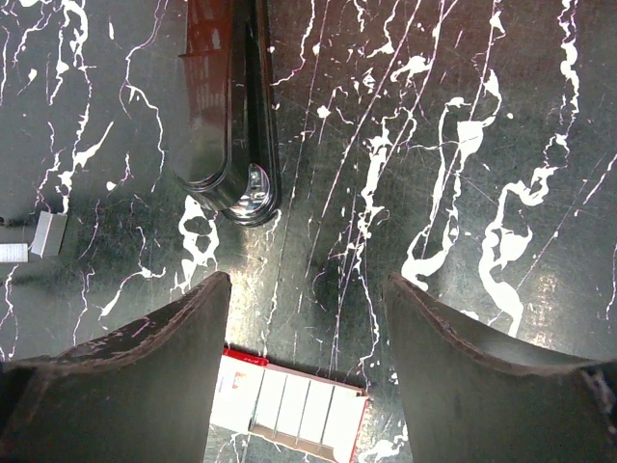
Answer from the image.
In the real scene, the red-and-white staple box at <289, 405> and the point at <377, 179> are separated by 13.3 centimeters, point to point.
The stapler at <231, 116> is at a depth of 15.3 centimeters.
The 3D distance between the stapler at <231, 116> and the point at <233, 67> comes to 2.5 centimeters.
The point at <475, 323> and the point at <208, 45> sit about 15.1 centimeters from each other.
The red-and-white staple box at <289, 405> appears at a camera distance of 20.8 centimeters.
Looking through the camera, the point at <208, 45> is about 16.2 centimeters away.
